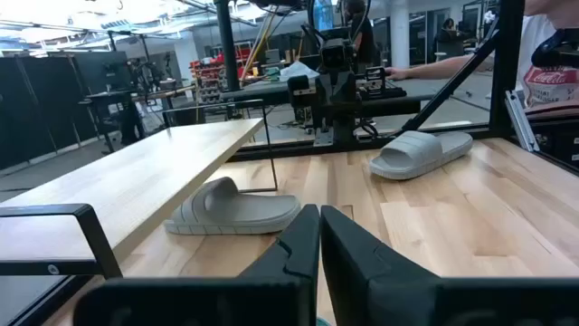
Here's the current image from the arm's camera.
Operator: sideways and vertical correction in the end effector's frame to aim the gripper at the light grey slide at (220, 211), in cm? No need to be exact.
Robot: Left by 12 cm, down by 16 cm
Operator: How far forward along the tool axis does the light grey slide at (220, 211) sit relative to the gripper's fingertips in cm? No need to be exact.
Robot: 30 cm
